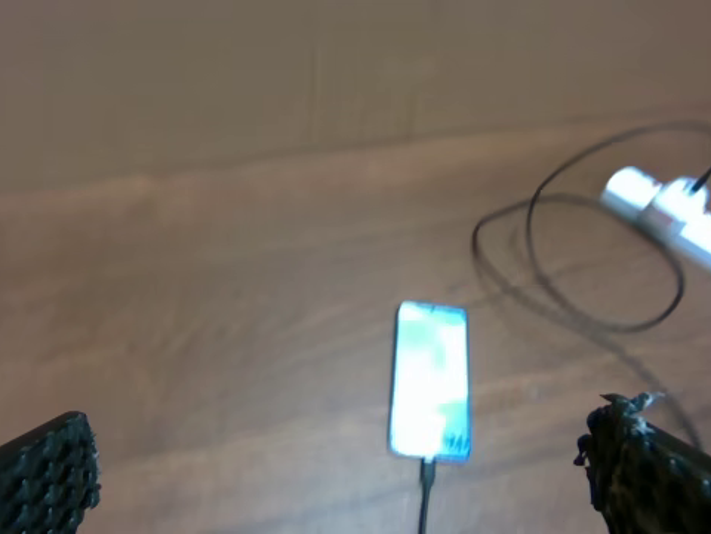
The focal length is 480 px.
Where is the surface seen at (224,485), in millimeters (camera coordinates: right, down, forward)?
(-116, 192, 416)

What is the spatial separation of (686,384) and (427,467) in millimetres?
298

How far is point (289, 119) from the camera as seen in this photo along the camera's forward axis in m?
0.633

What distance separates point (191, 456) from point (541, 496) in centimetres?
31.7

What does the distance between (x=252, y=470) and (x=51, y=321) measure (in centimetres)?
27.1

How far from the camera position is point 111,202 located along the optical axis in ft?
1.956

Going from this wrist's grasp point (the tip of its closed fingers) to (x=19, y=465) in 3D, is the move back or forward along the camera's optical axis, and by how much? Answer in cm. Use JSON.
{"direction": "back", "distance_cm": 2.8}

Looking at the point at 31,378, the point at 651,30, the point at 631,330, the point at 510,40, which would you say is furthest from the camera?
the point at 651,30

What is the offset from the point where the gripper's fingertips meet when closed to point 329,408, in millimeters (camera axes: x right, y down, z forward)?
(-20, 103, 372)

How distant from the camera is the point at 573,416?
48.7 cm

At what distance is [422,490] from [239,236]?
0.345 m

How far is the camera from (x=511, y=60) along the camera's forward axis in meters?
0.660

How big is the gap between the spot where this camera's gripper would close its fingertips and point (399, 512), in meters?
0.373

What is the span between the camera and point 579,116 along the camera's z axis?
0.781m

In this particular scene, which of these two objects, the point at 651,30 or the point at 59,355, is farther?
the point at 651,30

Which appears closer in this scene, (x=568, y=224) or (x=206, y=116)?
(x=206, y=116)

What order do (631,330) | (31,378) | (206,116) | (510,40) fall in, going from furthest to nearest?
(510,40), (206,116), (631,330), (31,378)

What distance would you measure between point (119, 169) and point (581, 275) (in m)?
0.599

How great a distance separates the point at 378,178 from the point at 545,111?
0.298 m

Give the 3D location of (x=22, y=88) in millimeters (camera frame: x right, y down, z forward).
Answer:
(-365, -196, 504)

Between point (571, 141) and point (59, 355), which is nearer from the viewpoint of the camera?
point (59, 355)

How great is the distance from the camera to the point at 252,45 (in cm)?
54.3

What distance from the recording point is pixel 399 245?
594mm

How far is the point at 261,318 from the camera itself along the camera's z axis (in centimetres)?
51.8

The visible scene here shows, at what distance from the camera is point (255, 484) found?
0.419 meters

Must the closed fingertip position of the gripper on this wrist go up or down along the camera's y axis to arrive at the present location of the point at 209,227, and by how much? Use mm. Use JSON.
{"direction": "up", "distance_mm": 82}

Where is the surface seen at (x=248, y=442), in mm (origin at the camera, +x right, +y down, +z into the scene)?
(-100, 162, 440)
